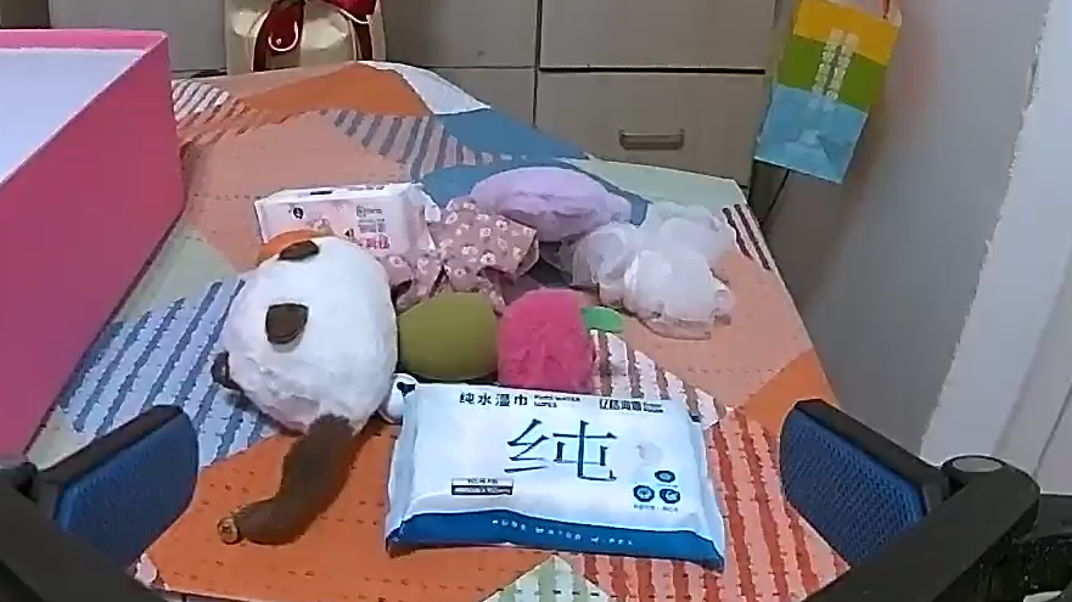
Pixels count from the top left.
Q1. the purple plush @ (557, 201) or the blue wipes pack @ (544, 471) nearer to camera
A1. blue wipes pack

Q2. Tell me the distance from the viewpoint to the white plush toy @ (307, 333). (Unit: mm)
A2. 345

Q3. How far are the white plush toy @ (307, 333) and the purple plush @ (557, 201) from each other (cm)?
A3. 14.7

